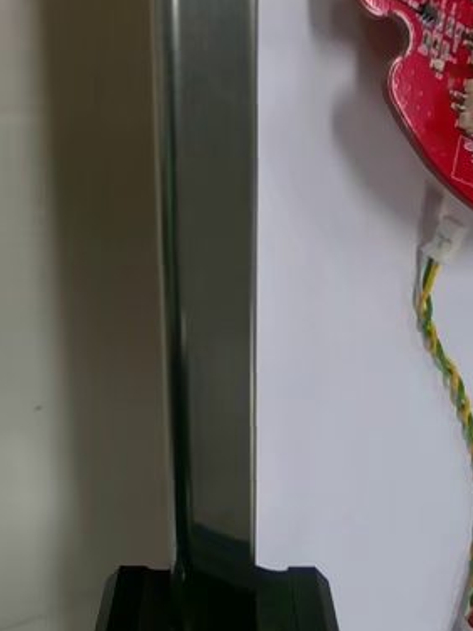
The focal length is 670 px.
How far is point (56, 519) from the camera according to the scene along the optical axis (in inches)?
5.02

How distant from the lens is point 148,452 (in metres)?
0.13

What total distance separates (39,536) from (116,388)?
3.2 cm

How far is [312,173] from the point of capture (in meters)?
0.13

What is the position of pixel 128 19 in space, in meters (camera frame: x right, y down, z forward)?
(-0.018, -0.049, 0.105)

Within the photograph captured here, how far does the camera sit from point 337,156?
0.434ft

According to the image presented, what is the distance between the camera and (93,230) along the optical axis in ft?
0.37

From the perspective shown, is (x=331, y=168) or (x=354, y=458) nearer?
(x=331, y=168)

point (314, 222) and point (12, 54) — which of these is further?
point (314, 222)

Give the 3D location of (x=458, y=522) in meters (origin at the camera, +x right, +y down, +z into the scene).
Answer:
(0.059, 0.055, 0.182)

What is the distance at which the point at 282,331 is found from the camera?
0.14 meters

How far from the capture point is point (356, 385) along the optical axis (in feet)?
0.50

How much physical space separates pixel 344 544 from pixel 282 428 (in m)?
0.04

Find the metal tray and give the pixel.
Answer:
(210, 148)

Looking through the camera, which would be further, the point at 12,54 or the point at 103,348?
the point at 103,348

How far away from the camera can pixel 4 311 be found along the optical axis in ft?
0.36

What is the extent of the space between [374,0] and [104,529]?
4.50 inches

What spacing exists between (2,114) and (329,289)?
0.243ft
